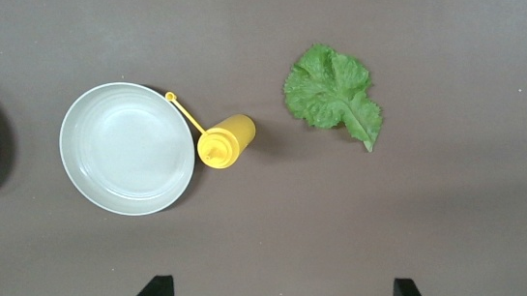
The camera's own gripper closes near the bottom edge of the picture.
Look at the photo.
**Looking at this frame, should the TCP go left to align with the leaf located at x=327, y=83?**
No

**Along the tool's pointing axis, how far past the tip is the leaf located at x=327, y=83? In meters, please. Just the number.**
0.385

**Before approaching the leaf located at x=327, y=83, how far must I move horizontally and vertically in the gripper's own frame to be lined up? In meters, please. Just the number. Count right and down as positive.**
[0.036, -0.111]

